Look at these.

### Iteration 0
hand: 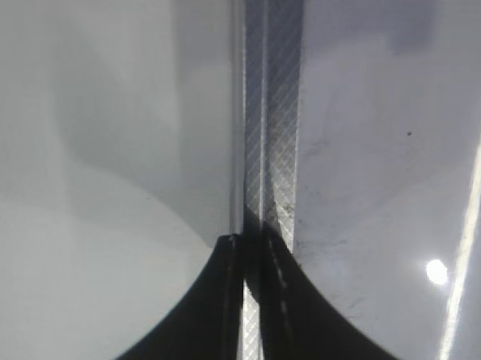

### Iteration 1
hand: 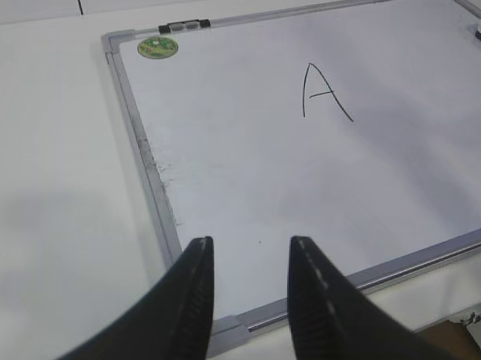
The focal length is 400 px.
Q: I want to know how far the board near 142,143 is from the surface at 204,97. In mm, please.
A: Approx. 103 mm
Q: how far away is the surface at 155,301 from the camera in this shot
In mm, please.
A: Approx. 83 mm
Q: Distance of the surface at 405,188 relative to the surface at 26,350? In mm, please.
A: Approx. 368 mm
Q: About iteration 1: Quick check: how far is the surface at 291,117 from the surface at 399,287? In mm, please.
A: Approx. 221 mm
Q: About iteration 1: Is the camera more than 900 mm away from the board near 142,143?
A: No
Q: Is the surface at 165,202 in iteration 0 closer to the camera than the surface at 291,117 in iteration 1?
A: Yes
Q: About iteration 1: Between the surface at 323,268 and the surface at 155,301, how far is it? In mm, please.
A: Approx. 40 mm
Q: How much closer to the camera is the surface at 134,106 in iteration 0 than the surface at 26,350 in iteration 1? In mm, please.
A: 195 mm
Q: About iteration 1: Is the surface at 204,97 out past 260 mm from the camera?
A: Yes
